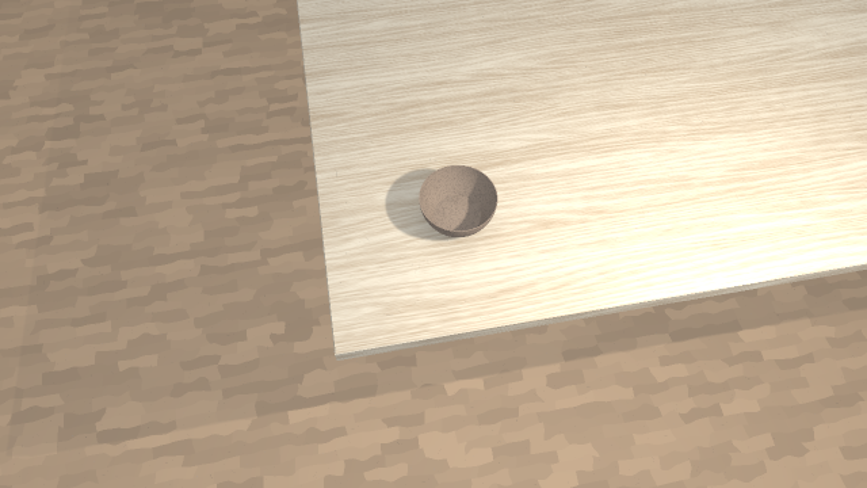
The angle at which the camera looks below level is 62 degrees.
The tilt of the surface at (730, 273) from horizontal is 0 degrees.
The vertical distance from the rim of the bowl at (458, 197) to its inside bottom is 5.1 cm.
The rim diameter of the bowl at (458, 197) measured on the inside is 11.5 cm.
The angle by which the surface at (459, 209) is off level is 0 degrees.
